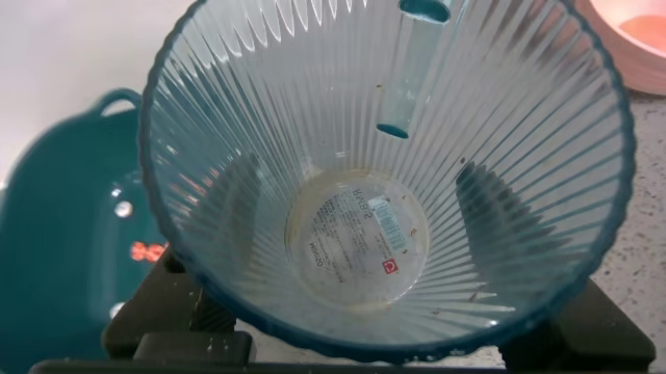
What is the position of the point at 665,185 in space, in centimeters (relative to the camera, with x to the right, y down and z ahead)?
(24.1, 0.0, 23.7)

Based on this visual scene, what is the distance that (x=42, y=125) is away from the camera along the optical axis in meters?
0.36

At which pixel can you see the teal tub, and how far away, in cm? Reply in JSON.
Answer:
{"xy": [62, 259], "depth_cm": 30.3}

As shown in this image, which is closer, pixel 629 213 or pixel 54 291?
pixel 629 213

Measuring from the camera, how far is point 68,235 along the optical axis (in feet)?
1.02

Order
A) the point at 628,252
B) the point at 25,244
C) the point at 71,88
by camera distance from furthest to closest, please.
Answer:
the point at 71,88 > the point at 25,244 > the point at 628,252

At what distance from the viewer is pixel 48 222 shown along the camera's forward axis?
0.980ft

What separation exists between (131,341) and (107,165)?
32.1 centimetres

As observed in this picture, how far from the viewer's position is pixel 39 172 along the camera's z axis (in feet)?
0.96

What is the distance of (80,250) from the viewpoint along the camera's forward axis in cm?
31.7

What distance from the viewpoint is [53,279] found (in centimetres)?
29.3

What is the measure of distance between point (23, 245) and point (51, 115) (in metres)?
0.15

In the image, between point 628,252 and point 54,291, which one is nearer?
point 628,252

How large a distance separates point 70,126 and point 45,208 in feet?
0.26

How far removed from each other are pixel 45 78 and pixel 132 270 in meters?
0.20

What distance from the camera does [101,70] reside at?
0.33m

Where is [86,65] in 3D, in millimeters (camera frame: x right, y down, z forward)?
(-233, -117, 324)

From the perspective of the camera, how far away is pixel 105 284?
31.7cm
